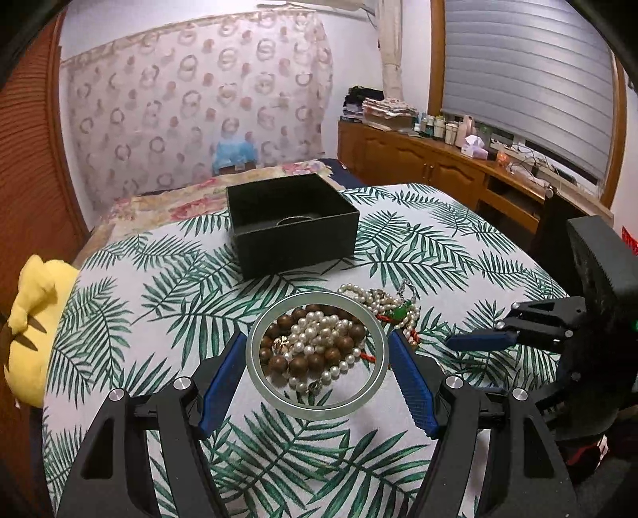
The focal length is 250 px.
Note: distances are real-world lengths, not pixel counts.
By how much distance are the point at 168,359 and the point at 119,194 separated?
217.9 cm

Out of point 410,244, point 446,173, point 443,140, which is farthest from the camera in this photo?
point 443,140

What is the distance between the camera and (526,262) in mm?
285

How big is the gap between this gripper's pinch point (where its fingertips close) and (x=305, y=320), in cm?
5.1

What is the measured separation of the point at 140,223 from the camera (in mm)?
923

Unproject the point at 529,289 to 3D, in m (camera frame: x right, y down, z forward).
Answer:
(0.287, 0.024, 0.242)

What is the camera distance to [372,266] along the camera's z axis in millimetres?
267

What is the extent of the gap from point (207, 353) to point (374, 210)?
30.6 cm

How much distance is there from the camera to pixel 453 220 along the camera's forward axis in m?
0.363

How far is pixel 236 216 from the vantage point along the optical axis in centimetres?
31.4

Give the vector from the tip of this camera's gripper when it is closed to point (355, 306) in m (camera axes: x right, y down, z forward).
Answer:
(0.020, -0.015, 0.001)

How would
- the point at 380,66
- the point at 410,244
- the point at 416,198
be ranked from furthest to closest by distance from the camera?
the point at 380,66 > the point at 416,198 > the point at 410,244

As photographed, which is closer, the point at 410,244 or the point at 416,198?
the point at 410,244

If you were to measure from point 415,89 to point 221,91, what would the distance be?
62.51 inches

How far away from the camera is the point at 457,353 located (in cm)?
18.3

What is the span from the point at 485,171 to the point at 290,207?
1.165 meters

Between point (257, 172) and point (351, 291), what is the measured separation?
4.267ft

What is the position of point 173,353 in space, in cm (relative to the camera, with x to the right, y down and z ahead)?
(-12.5, 7.0, 17.5)

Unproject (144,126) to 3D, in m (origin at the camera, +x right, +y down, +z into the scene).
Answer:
(-1.365, -1.131, 1.306)

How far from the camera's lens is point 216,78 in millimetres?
1356

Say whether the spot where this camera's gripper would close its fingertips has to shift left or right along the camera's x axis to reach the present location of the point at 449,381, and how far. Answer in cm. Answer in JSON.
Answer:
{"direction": "right", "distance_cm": 4.6}

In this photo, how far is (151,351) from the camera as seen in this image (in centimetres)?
17.3

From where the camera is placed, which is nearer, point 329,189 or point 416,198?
point 329,189

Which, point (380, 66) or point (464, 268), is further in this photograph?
point (380, 66)

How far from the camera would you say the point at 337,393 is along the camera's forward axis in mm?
161

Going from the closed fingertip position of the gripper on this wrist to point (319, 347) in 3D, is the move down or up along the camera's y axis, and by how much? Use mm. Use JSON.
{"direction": "down", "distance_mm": 21}

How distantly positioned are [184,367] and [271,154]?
2.109 meters
